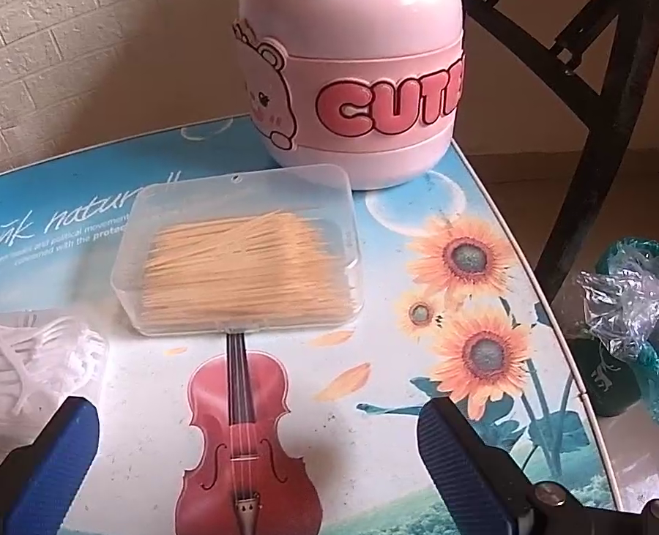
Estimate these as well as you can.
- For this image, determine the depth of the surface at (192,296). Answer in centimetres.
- approximately 16.6 cm
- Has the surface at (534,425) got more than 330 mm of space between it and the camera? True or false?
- false
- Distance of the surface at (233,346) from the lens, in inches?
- approximately 6.4 in
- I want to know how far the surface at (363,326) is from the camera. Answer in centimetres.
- approximately 16.8 cm
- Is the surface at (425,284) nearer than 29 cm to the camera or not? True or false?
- true
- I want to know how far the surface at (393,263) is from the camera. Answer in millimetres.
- approximately 186 mm
